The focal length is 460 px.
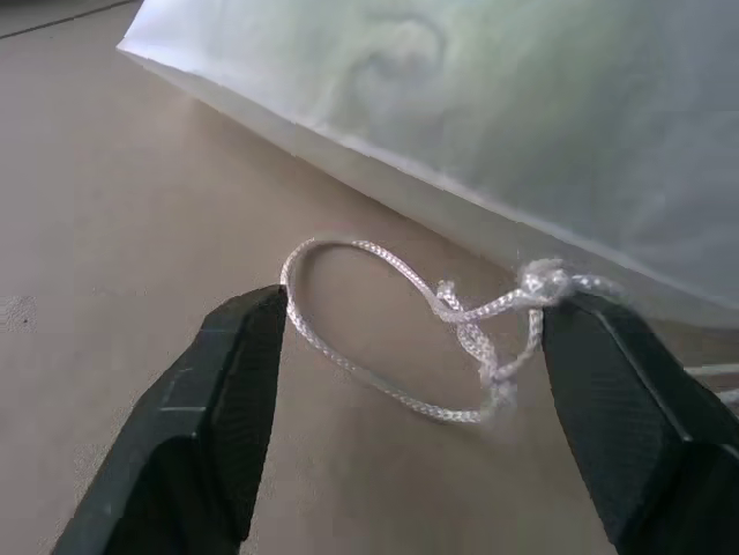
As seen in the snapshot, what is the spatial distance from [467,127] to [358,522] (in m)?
0.094

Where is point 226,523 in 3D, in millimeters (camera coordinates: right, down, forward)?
(-22, 37, 68)

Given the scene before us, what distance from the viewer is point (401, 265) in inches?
5.88

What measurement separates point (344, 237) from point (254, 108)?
50mm

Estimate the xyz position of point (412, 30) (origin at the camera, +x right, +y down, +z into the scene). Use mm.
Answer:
(10, -60, 109)

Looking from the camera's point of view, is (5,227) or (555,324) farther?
(5,227)

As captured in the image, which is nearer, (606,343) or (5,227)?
(606,343)

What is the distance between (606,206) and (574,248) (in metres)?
0.012

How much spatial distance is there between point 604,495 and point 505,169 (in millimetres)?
75

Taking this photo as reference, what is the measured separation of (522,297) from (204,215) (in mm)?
104

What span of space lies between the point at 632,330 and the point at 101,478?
8.0 cm

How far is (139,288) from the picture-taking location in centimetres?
12.6

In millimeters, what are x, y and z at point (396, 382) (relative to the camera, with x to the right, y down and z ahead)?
(7, 28, 121)

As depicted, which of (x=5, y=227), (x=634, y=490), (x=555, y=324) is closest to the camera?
(x=634, y=490)

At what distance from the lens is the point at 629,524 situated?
6.4 cm

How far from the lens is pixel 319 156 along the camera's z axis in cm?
14.7

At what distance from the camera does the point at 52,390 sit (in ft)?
0.343

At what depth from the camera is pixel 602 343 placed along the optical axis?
7.3cm

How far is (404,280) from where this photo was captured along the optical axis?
0.147m

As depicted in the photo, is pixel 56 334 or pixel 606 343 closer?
pixel 606 343

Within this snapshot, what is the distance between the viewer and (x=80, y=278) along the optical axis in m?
0.125

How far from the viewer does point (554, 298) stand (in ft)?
0.286

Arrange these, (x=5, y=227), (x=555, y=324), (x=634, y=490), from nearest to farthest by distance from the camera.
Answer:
(x=634, y=490) < (x=555, y=324) < (x=5, y=227)
